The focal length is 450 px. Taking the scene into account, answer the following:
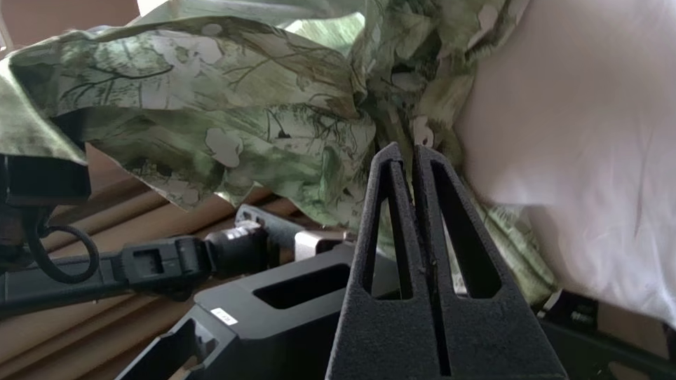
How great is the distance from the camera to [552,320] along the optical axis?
426 millimetres

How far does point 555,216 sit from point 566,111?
0.092 m

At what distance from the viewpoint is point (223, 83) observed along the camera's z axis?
0.337 meters

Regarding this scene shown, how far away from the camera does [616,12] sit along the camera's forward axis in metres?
0.274

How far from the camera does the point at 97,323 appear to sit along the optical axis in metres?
1.642

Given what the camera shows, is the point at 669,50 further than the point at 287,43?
No

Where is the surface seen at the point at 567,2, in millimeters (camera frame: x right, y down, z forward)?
(158, -129, 294)

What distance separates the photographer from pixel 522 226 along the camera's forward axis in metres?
0.372

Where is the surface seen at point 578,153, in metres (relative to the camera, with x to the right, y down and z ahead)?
(0.185, -0.028, 0.331)

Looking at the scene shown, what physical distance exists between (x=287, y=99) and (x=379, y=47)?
8.6 cm

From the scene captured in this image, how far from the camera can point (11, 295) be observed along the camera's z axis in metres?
0.596

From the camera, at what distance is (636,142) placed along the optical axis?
29.6cm

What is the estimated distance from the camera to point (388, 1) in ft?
1.160

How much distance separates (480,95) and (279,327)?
0.937ft

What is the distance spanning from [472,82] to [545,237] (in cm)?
14.9

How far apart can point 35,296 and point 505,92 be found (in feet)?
2.047

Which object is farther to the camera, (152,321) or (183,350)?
(152,321)

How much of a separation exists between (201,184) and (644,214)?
15.36 inches

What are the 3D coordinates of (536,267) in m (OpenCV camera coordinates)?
(0.176, 0.069, 0.388)

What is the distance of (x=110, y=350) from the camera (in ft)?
5.449

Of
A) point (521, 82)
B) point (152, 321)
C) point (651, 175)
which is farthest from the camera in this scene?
point (152, 321)

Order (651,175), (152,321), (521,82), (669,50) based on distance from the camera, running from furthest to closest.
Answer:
(152,321) > (521,82) > (651,175) > (669,50)

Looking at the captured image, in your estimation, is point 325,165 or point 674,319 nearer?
point 674,319
